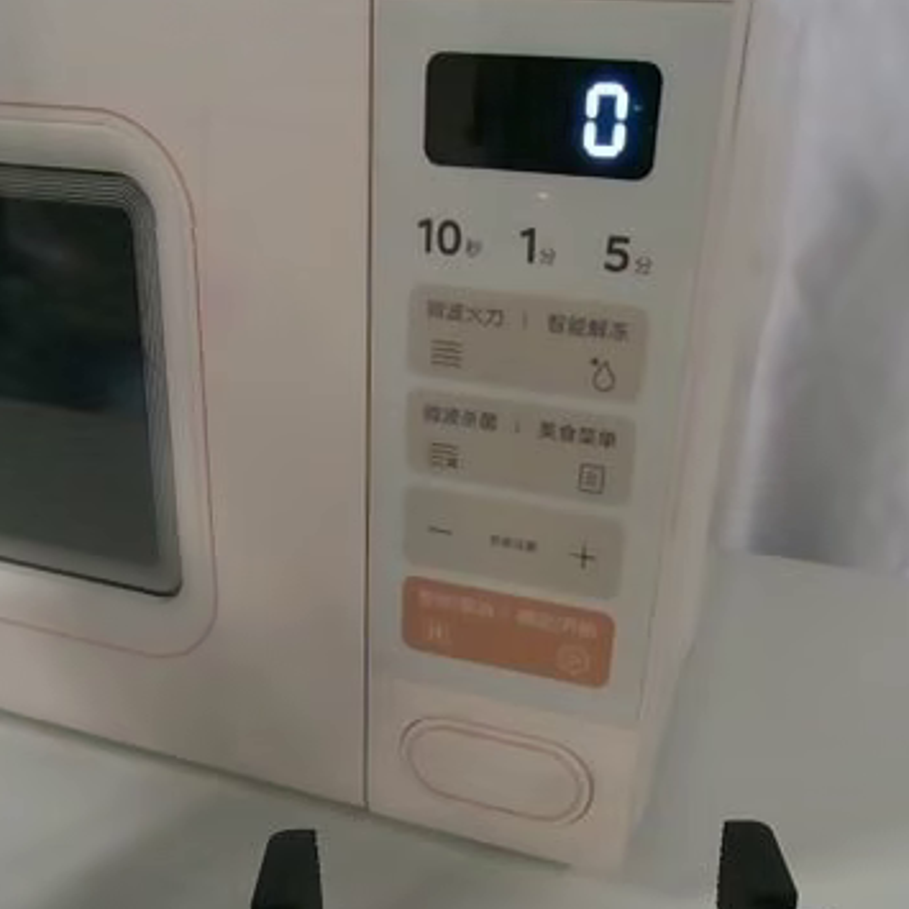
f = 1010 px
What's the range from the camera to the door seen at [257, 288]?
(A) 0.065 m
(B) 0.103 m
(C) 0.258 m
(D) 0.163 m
C

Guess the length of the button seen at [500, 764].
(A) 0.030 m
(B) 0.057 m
B

